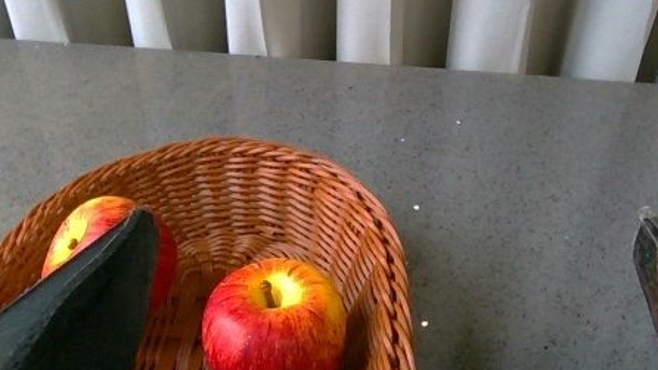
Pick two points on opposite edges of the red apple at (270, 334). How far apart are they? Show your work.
Real size ≈ 7.0 cm
Endpoints: (202, 334), (344, 334)
Apparent size = 344 - 202 = 142 px
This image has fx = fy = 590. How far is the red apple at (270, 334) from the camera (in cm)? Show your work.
Depth = focal length · real size / apparent size = 590 · 7.0 / 142 = 29.1 cm
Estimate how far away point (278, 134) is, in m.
0.568
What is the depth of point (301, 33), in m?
0.701
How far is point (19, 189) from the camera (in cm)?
50.0
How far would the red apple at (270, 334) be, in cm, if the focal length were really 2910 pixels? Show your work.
Depth = focal length · real size / apparent size = 2910 · 7.0 / 142 = 143.5 cm
